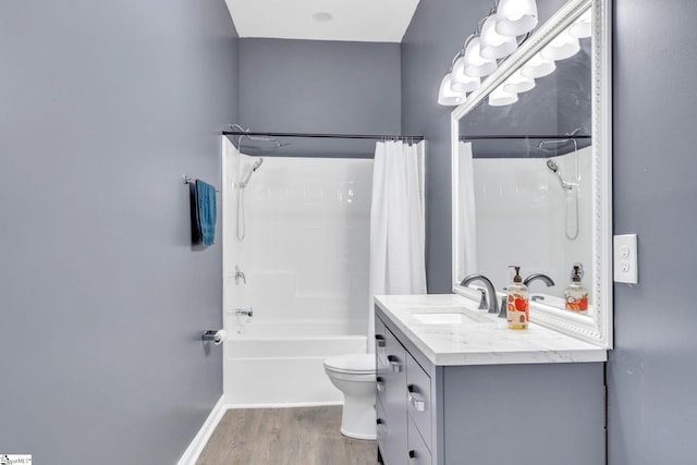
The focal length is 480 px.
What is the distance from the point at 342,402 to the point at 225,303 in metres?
1.05

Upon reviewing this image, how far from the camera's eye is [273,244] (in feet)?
13.2

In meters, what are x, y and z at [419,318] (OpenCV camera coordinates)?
(0.30, 0.36, 2.00)

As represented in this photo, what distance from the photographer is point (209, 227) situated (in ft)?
8.41

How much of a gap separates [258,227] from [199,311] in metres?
1.46

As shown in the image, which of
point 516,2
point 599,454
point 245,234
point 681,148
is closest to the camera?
point 681,148

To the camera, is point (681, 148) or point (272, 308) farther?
point (272, 308)

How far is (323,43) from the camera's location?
399 centimetres

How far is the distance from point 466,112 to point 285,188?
6.55 ft

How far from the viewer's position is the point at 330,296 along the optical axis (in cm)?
405

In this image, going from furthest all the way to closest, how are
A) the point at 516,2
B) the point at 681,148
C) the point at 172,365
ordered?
the point at 172,365 > the point at 516,2 > the point at 681,148

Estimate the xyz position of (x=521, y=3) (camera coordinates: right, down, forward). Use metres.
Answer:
(0.55, -0.73, 1.54)

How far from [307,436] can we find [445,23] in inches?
97.5

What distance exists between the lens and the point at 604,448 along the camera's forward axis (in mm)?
1268

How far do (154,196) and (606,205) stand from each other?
1.57m

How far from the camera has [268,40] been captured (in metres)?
3.95

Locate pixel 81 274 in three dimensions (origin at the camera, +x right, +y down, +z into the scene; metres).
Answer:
(-0.74, 0.12, 1.32)

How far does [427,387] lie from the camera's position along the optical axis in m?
1.34

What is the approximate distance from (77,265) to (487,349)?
1.13 meters

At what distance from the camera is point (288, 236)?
4.04 metres

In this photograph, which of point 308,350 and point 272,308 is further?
point 272,308

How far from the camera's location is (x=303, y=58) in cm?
399

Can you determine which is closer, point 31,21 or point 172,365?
point 31,21
